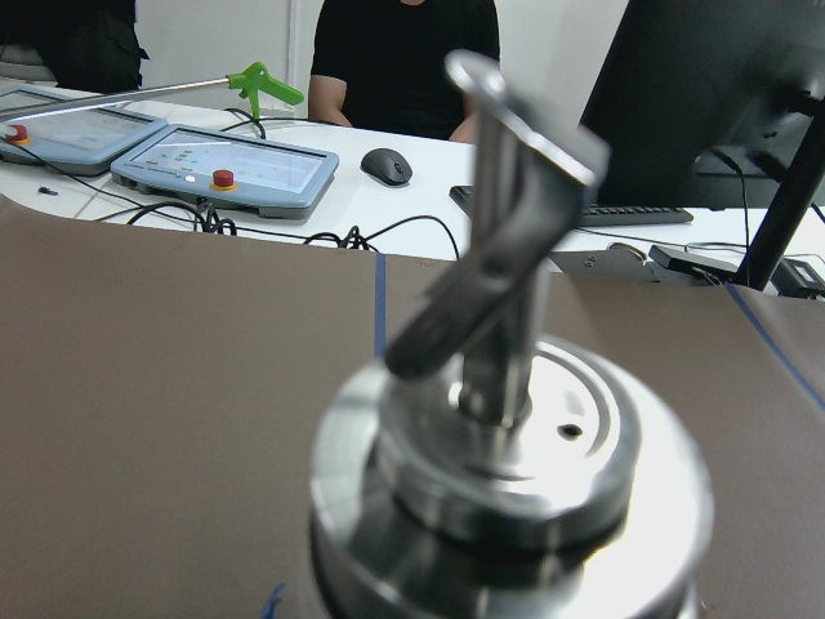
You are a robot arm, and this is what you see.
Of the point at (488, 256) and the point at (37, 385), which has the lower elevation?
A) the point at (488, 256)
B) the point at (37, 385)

B)

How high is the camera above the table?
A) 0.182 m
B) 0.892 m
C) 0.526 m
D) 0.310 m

D)

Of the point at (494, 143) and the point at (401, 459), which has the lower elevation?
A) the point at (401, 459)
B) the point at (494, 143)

A)

